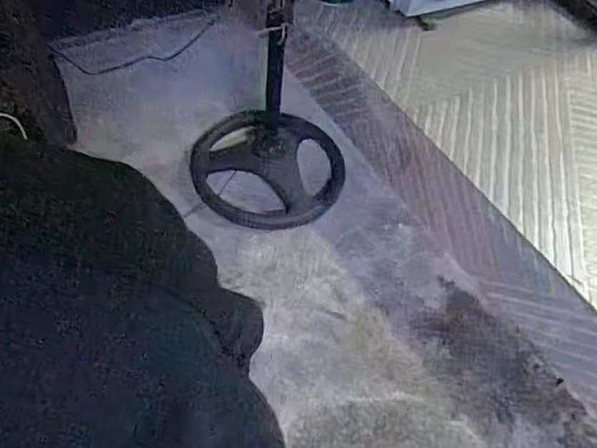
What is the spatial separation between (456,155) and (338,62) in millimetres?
477

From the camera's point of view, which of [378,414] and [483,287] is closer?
[378,414]

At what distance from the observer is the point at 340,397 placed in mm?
1151

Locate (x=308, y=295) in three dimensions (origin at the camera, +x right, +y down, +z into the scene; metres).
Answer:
(0.023, 0.168, 1.306)

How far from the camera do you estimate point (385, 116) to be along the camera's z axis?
1.46 metres

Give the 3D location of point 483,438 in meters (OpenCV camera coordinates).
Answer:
(0.372, 0.431, 1.124)

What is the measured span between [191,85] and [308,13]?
460 mm

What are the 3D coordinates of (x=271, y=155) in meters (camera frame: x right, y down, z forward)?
(-0.076, -0.190, 1.539)

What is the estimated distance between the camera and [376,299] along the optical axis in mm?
1322

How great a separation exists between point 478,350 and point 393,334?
0.613ft

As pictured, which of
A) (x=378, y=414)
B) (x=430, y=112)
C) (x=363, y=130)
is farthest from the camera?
(x=363, y=130)

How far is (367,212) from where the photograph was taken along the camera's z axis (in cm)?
147.2

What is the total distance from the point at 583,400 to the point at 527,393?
11.2cm

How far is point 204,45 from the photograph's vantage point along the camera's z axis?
4.832 feet

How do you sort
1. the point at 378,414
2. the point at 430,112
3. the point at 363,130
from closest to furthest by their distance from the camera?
the point at 378,414 < the point at 430,112 < the point at 363,130

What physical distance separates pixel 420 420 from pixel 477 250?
1.372ft

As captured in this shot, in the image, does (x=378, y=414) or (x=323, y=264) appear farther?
(x=323, y=264)

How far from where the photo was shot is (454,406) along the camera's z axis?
115.8 cm

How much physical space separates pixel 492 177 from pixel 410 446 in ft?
2.00

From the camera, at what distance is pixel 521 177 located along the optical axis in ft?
4.21

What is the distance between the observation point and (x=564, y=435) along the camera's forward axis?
3.722ft

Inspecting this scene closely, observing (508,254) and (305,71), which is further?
(305,71)

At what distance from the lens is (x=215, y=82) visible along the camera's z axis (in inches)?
60.67
